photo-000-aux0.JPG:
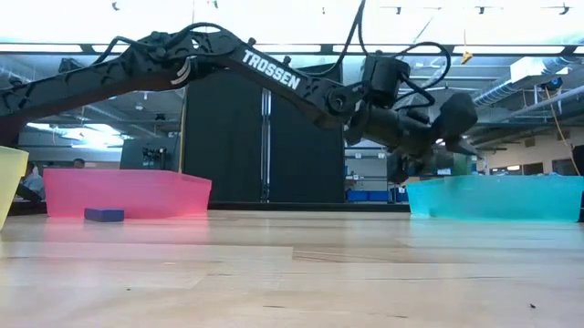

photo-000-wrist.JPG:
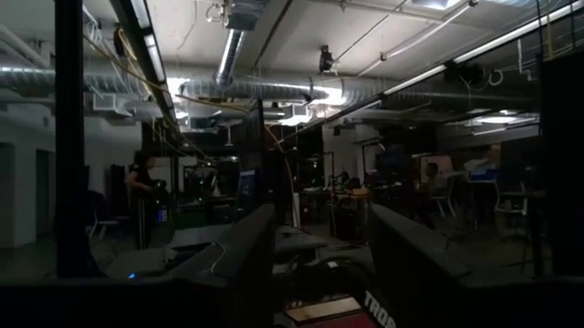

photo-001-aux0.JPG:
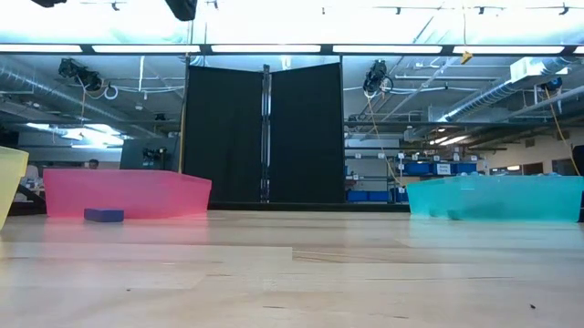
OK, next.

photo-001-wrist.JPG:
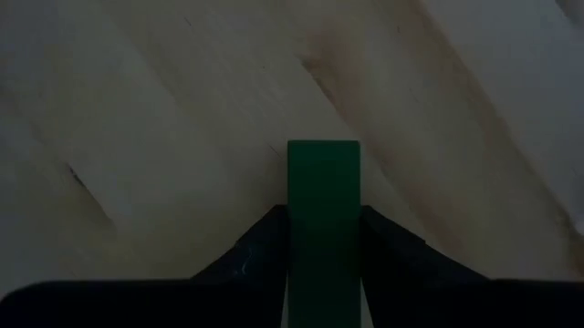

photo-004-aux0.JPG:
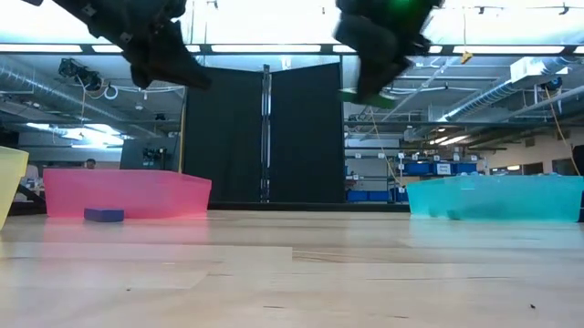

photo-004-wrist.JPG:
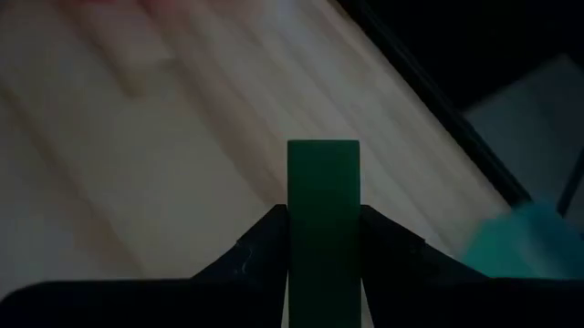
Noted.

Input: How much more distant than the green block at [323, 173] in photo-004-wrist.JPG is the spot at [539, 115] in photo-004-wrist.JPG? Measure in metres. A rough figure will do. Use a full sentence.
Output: The spot at [539, 115] in photo-004-wrist.JPG sits deeper in the scene than the green block at [323, 173] in photo-004-wrist.JPG, by 2.0 metres.
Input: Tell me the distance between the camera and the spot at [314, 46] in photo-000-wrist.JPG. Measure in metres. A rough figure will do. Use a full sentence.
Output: Along the camera's viewing axis, the spot at [314, 46] in photo-000-wrist.JPG is 3.9 metres out.
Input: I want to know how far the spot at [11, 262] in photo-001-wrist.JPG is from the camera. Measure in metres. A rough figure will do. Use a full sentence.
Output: Measured from the camera, the spot at [11, 262] in photo-001-wrist.JPG is 0.1 metres away.
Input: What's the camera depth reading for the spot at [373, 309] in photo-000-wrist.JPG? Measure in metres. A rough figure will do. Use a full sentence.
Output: The z-distance from the camera to the spot at [373, 309] in photo-000-wrist.JPG is 0.3 metres.
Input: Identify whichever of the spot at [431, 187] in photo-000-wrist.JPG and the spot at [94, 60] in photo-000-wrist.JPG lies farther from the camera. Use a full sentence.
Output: Of the spot at [431, 187] in photo-000-wrist.JPG and the spot at [94, 60] in photo-000-wrist.JPG, the camera is farther from the spot at [431, 187] in photo-000-wrist.JPG.
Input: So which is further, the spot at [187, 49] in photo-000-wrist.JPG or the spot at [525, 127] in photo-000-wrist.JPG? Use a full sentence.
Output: Comparing how far the spot at [187, 49] in photo-000-wrist.JPG and the spot at [525, 127] in photo-000-wrist.JPG are from the camera, the farther is the spot at [525, 127] in photo-000-wrist.JPG.
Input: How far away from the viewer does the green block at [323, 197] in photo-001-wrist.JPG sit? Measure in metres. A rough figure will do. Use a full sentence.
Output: The distance between the camera and the green block at [323, 197] in photo-001-wrist.JPG comes out to 0.1 metres.
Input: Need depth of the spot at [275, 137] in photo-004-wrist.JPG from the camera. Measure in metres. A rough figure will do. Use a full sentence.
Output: Measured from the camera, the spot at [275, 137] in photo-004-wrist.JPG is 0.3 metres away.
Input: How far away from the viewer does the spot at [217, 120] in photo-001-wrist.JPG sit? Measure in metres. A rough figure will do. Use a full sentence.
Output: The distance between the camera and the spot at [217, 120] in photo-001-wrist.JPG comes out to 0.1 metres.
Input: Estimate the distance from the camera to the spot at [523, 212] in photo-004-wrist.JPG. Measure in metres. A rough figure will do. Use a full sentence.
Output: Looking through the camera, the spot at [523, 212] in photo-004-wrist.JPG is about 0.3 metres away.
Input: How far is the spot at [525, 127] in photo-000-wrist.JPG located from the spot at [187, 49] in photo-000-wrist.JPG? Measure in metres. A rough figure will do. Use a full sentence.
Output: The spot at [187, 49] in photo-000-wrist.JPG lies at a distance from the spot at [525, 127] in photo-000-wrist.JPG of about 5.4 metres.
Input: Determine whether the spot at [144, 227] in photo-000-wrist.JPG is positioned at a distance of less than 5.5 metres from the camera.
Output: yes
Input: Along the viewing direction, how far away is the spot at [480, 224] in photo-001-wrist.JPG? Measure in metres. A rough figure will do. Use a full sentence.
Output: In camera coordinates, the spot at [480, 224] in photo-001-wrist.JPG has a depth of 0.1 metres.
